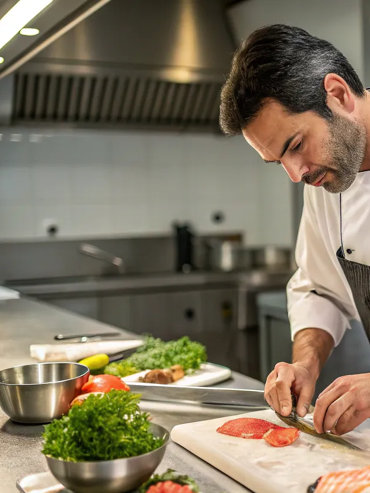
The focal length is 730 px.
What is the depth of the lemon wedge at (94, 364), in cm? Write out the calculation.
Edges: (79, 363), (106, 354)
Real size ~ 7.5 cm
Size in the image = sqrt((106 - 79)**2 + (363 - 354)**2) = 28 px
Distance from the camera = focal length * real size / size in the image = 730 * 7.5 / 28 = 195.5 cm
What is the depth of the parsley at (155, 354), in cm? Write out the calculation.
Edges: (107, 365), (206, 360)
Real size ~ 26.1 cm
Size in the image = sqrt((206 - 107)**2 + (365 - 360)**2) = 99 px
Distance from the camera = focal length * real size / size in the image = 730 * 26.1 / 99 = 192.5 cm
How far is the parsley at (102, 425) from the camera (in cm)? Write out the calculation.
Edges: (44, 454), (163, 437)
Real size ~ 18.1 cm
Size in the image = sqrt((163 - 44)**2 + (454 - 437)**2) = 120 px
Distance from the camera = focal length * real size / size in the image = 730 * 18.1 / 120 = 110.1 cm
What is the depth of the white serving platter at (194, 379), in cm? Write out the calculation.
Edges: (127, 384), (231, 371)
Real size ~ 26.8 cm
Size in the image = sqrt((231 - 127)**2 + (384 - 371)**2) = 105 px
Distance from the camera = focal length * real size / size in the image = 730 * 26.8 / 105 = 186.3 cm
